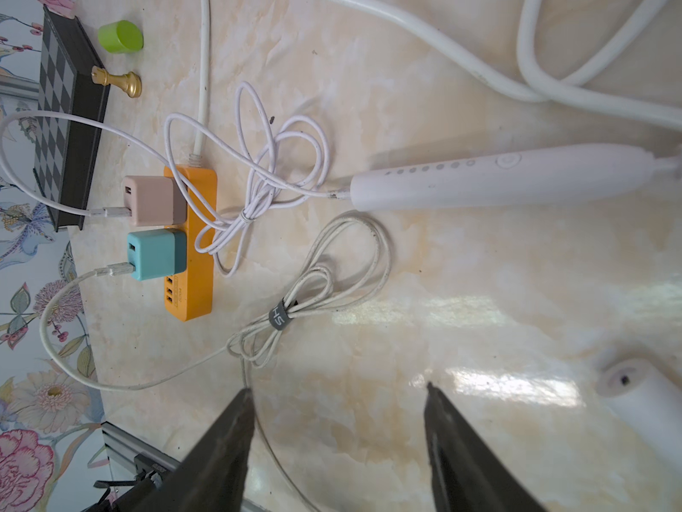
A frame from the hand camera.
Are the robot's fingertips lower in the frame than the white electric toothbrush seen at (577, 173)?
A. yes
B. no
A

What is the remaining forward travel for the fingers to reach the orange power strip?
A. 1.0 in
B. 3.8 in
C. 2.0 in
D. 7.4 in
D

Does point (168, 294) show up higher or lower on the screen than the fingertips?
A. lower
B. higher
B

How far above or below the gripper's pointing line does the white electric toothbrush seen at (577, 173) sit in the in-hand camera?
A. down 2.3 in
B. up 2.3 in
B

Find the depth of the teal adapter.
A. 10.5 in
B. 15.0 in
A

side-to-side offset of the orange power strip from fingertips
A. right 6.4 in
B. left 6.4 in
B

